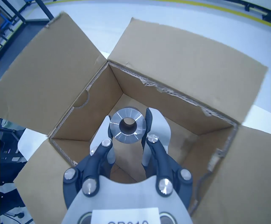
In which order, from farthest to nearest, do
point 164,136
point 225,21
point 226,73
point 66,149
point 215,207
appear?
point 225,21, point 66,149, point 226,73, point 215,207, point 164,136

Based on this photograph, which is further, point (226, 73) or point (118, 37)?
point (118, 37)

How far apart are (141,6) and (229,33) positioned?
1349mm

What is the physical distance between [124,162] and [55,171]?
7.39 inches

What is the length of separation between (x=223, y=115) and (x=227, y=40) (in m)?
1.61

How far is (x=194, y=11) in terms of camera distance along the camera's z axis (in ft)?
4.28

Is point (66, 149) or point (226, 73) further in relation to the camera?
point (66, 149)

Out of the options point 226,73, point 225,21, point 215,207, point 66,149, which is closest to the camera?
point 215,207

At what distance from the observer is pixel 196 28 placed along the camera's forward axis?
1220mm

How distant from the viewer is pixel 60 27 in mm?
173

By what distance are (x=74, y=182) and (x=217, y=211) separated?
19.1 centimetres

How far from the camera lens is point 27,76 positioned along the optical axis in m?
0.17

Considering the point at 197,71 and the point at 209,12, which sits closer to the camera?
the point at 197,71

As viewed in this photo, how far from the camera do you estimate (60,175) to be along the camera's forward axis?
0.596 feet

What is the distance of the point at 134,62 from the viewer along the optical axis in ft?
0.74

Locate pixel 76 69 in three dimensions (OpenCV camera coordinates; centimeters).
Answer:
(-12.0, -9.3, 21.6)

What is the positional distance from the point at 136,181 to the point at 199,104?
272mm

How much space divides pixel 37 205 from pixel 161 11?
2174 mm

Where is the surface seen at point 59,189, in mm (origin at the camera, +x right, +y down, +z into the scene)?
(-131, 136, 177)

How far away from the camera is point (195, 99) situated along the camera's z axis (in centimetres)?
18.3

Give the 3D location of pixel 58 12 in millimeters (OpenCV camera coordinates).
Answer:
(-1589, -2161, 1948)

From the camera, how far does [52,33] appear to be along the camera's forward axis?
0.556ft

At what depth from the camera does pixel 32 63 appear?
16.7cm
